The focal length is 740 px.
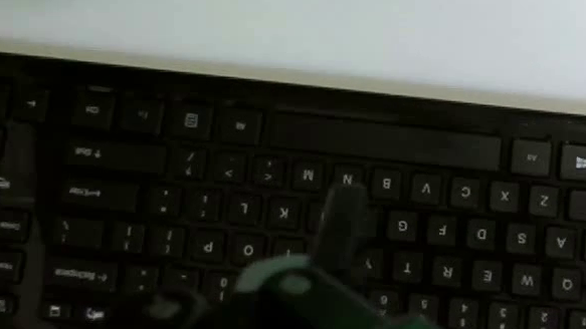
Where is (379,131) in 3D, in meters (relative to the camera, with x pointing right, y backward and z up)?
(0.042, -0.355, 0.016)

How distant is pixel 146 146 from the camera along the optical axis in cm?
37.4

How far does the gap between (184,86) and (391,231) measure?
124 millimetres

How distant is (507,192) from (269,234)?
0.116 meters

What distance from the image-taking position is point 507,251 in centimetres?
34.0

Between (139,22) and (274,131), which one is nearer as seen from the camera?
(274,131)

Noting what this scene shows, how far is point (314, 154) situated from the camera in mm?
363

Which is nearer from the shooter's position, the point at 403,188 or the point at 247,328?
the point at 247,328

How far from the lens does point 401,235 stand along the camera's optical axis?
0.350 meters

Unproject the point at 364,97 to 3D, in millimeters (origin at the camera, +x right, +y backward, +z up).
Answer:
(35, -361, 33)

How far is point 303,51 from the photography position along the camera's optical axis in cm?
37.7

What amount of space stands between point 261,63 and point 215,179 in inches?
2.49

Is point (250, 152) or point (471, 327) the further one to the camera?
point (250, 152)

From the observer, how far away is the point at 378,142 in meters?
0.355

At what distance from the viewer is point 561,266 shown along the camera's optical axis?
33.7cm

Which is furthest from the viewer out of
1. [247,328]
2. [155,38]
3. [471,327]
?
[155,38]

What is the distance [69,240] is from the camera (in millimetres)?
377

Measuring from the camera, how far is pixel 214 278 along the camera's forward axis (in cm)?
36.5

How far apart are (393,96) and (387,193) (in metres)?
0.048

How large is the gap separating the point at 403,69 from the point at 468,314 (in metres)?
0.125

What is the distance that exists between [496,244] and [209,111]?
153mm

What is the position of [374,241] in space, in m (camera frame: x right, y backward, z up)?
(0.039, -0.355, -0.037)

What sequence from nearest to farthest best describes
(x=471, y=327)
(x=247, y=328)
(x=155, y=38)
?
(x=247, y=328) → (x=471, y=327) → (x=155, y=38)
